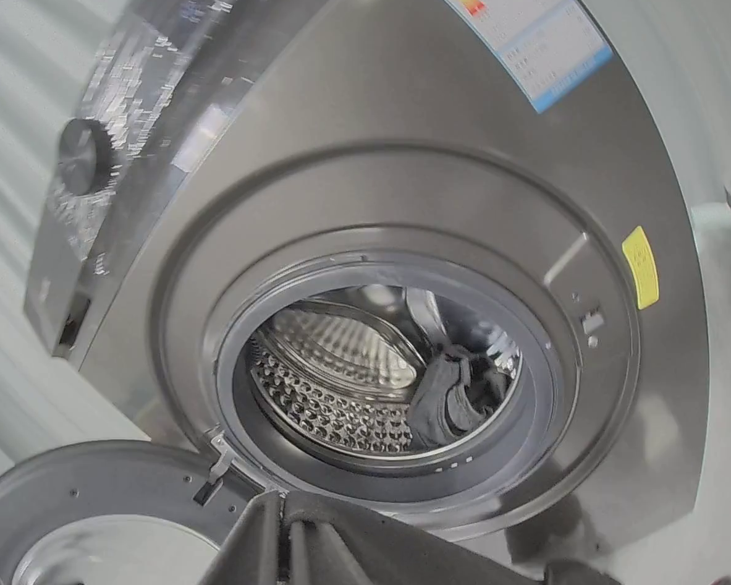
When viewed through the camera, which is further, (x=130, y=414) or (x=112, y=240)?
(x=130, y=414)

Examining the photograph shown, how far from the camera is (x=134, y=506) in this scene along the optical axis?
9.24 inches

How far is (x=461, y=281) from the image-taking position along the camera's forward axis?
212 mm

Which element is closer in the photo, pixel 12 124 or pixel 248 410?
pixel 248 410

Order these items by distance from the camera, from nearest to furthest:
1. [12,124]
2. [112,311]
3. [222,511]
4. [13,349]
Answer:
1. [112,311]
2. [222,511]
3. [12,124]
4. [13,349]

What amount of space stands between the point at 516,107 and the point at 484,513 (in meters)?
0.401

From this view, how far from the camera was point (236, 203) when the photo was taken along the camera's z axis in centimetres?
19.9

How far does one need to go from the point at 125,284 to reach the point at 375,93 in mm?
242

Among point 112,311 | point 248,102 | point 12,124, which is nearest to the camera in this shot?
point 248,102

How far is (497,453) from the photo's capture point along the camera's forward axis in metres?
0.331

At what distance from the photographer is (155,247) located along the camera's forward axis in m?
0.209

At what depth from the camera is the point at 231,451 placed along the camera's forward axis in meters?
0.330

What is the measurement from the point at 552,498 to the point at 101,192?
516 millimetres

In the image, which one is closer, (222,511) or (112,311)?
(112,311)

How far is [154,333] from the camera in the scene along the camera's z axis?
0.257 m

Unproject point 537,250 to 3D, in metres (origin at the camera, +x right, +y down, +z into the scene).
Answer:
(0.110, -0.027, 0.203)

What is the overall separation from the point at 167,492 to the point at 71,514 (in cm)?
11.0

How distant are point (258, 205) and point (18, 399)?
2514 millimetres

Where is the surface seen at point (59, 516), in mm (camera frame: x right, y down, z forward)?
(-297, 229, 179)

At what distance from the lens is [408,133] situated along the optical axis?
0.569 ft

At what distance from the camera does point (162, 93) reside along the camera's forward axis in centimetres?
15.5

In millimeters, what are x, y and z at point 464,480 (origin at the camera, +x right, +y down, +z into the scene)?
(123, 208, 336)

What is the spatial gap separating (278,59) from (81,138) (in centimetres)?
14.9
